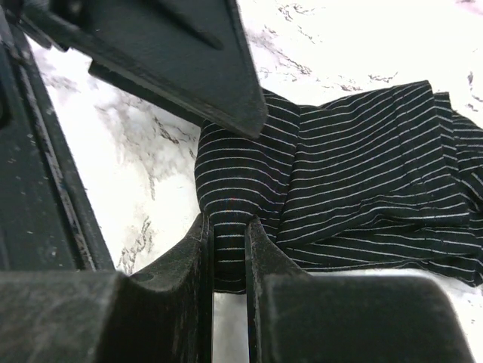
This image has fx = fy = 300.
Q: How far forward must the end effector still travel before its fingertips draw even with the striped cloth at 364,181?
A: It's 21mm.
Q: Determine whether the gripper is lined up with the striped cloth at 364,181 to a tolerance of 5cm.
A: No
